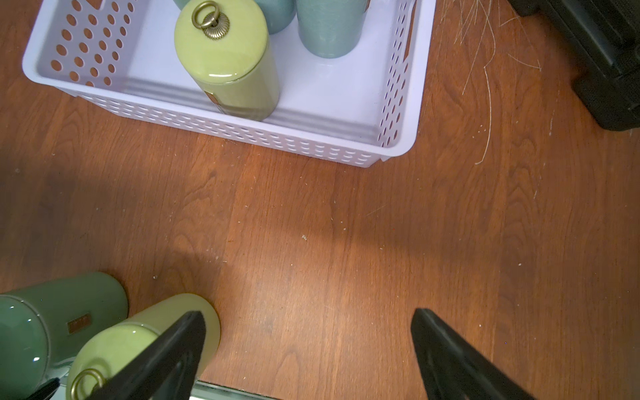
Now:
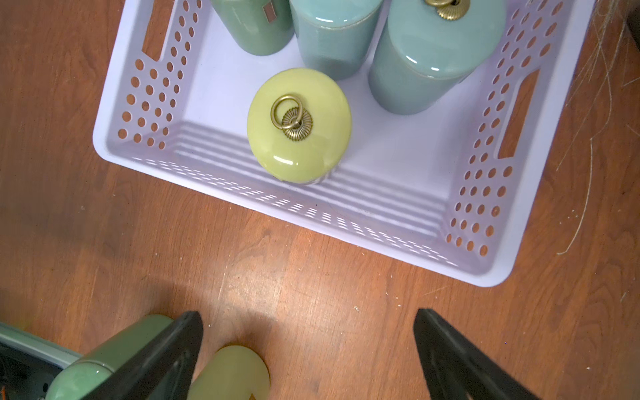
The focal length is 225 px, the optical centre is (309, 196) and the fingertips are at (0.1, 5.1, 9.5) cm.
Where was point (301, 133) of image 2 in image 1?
[219, 31]
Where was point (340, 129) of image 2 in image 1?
[256, 30]
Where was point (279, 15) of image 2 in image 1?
out of view
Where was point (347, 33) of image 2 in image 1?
out of view
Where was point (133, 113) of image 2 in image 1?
[68, 49]
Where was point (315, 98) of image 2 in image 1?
[230, 4]
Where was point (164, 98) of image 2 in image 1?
[105, 47]
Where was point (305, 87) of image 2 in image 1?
out of view
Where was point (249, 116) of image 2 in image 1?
[176, 31]
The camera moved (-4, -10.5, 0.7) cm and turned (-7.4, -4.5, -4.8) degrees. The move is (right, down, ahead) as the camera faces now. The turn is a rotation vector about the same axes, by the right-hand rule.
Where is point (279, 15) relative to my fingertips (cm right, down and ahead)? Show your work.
In image 1: out of view, so can't triangulate
Depth by eye ≈ 20.5 cm
Right of the camera ≈ -2.7 cm
Down from the camera ≈ -15.5 cm
Offset = (right, down, depth) − fingertips = (-2.7, -15.5, 20.5) − (0.1, 5.1, 9.5) = (-2.8, -20.6, 11.0) cm
Is that point where the fingertips would close? no
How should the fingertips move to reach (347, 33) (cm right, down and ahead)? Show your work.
In image 1: out of view, so can't triangulate
Depth by eye ≈ 17.2 cm
Right of the camera ≈ 2.9 cm
Down from the camera ≈ -11.7 cm
Offset = (right, down, depth) − fingertips = (2.9, -11.7, 17.2) − (0.1, 5.1, 9.5) = (2.8, -16.8, 7.7) cm
Is that point where the fingertips would close? no
